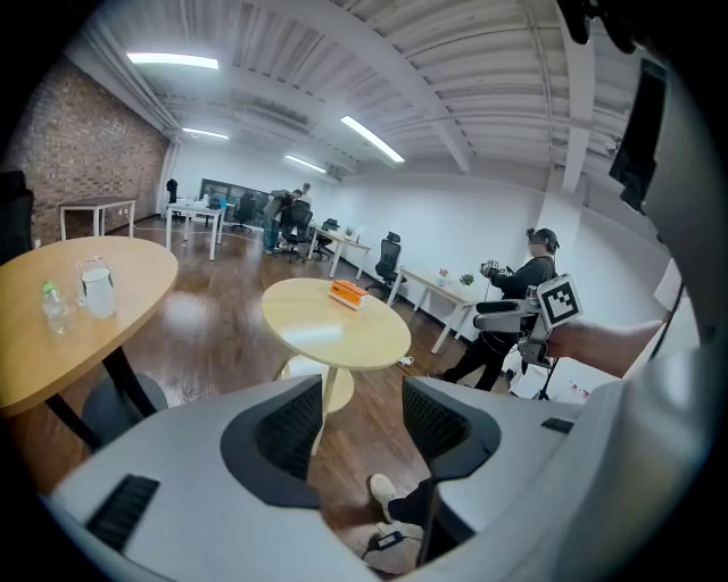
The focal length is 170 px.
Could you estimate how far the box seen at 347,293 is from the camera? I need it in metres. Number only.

0.70

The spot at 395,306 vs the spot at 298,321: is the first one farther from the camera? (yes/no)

yes

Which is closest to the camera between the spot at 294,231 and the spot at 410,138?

spot at 410,138

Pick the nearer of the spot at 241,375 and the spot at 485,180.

spot at 241,375

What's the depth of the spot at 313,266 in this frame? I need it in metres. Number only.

3.57

